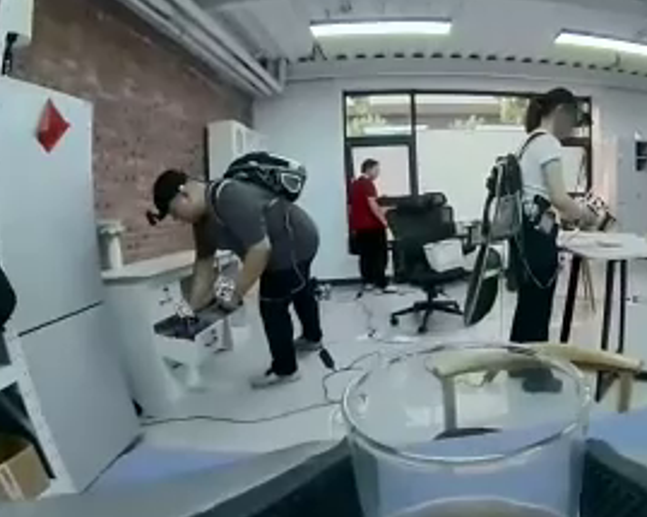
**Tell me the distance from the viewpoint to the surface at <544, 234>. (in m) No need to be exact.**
1.34 meters

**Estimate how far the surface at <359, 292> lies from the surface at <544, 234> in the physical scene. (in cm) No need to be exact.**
297 centimeters

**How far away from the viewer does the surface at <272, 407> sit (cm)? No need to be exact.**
195 centimeters

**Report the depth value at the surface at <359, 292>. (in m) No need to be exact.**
4.22 meters

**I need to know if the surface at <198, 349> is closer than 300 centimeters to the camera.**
yes

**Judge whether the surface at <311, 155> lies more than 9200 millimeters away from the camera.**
no

